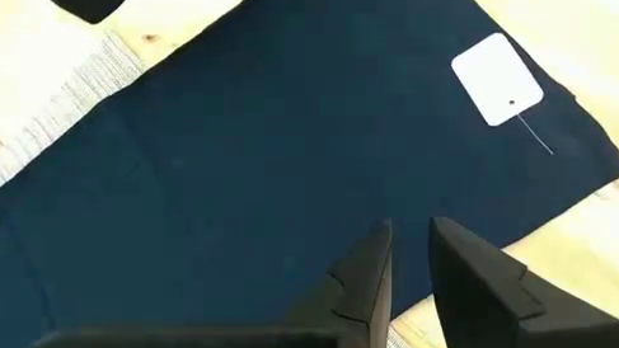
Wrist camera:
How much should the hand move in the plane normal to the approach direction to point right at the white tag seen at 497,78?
6.6 cm right and 1.8 cm up
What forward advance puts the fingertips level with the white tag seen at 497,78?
About 15.7 cm
